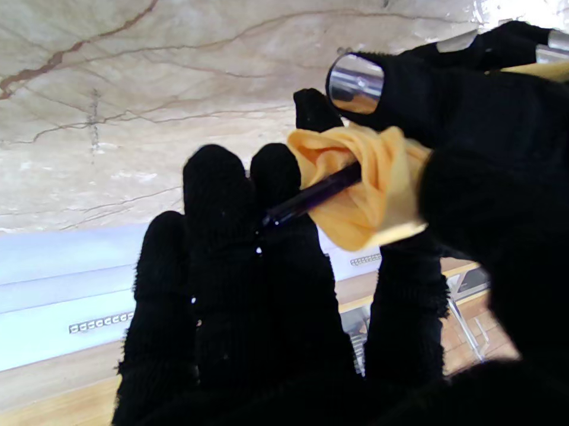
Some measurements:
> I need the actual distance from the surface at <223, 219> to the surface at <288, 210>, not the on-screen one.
Between the surface at <223, 219> and the surface at <288, 210>, the distance is 0.7 inches.
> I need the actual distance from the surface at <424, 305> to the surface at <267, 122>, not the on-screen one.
Between the surface at <424, 305> and the surface at <267, 122>, the distance is 6.4 inches.
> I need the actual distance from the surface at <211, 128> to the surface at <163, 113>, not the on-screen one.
Between the surface at <211, 128> and the surface at <163, 113>, the distance is 1.3 inches.
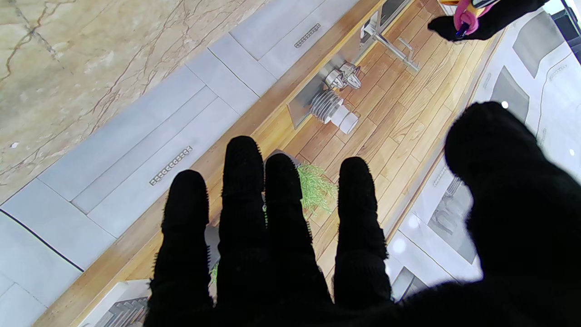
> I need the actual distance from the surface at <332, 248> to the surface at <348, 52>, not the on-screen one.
Between the surface at <332, 248> and the surface at <348, 52>, the distance is 14.9 inches.
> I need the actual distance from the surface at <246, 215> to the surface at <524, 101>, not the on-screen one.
Between the surface at <246, 215> and the surface at <524, 101>, the distance is 34.8 inches.
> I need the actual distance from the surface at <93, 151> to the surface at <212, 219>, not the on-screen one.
Between the surface at <93, 151> and the surface at <212, 219>, the distance is 7.3 inches.
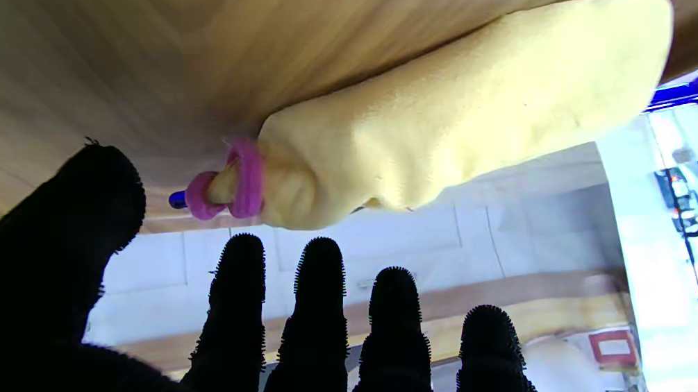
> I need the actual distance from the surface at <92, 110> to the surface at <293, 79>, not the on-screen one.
Between the surface at <92, 110> and the surface at <293, 79>, the distance is 2.3 inches.
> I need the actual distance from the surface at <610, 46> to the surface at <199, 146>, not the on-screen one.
Between the surface at <610, 46> and the surface at <199, 146>, the distance is 5.0 inches.
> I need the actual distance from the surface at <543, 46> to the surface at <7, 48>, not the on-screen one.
Between the surface at <543, 46> and the surface at <7, 48>, the distance is 4.5 inches.
